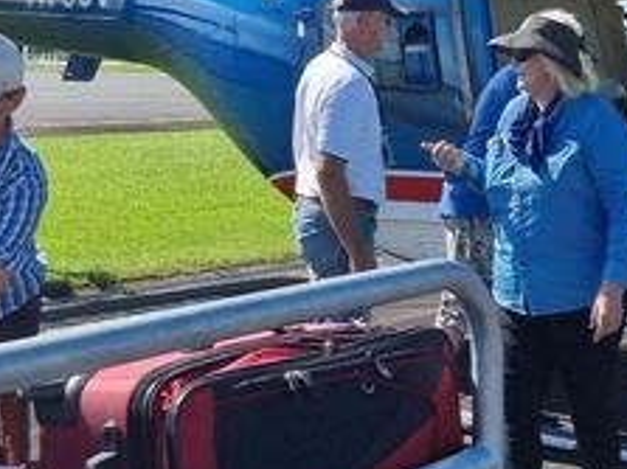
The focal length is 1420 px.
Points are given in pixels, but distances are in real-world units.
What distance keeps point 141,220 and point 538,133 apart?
8.71 m

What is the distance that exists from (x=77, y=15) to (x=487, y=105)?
4225mm

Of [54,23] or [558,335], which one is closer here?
[558,335]

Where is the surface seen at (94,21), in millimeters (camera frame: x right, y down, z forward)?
(-1379, -1343, 8856)

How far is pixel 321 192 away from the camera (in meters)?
5.16

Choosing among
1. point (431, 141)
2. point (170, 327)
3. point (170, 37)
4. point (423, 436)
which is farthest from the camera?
point (170, 37)

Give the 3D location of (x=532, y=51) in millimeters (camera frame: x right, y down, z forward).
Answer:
(657, -549, 4265)

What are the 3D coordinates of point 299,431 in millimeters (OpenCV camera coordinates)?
(-22, 298, 2158)

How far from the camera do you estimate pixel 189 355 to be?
2.28 m

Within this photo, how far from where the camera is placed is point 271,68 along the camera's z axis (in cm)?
748

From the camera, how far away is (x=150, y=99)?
39607 mm

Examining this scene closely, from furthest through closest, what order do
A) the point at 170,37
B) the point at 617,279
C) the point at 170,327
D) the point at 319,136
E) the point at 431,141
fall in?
the point at 170,37
the point at 431,141
the point at 319,136
the point at 617,279
the point at 170,327

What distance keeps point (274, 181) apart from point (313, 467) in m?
5.66

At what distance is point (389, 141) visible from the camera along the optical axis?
7.03 metres

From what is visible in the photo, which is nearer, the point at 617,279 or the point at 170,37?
the point at 617,279

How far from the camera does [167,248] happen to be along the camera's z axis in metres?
11.2

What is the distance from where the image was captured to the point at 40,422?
2.20 metres

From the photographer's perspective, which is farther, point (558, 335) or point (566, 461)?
point (566, 461)

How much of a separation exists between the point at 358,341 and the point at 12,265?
133 cm

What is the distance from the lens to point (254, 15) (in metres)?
7.53

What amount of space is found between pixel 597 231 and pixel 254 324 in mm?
2575

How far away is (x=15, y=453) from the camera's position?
2.87m

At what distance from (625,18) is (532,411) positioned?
3.91m
